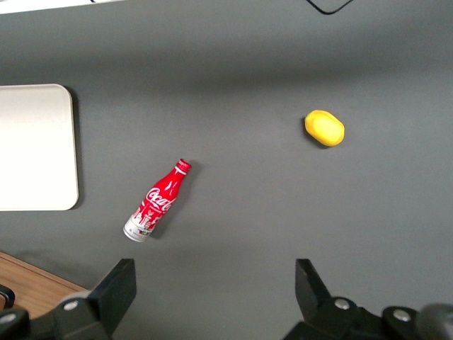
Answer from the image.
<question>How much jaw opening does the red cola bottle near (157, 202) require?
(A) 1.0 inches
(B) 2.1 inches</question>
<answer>(B)</answer>
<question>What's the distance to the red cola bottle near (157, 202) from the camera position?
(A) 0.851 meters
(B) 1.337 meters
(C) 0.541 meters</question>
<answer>(C)</answer>
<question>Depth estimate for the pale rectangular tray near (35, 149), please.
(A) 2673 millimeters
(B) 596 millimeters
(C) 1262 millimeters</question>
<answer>(B)</answer>
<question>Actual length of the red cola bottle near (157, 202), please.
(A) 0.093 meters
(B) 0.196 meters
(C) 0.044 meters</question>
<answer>(B)</answer>
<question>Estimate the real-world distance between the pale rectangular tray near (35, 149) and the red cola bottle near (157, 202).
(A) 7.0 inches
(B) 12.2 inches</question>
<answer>(B)</answer>
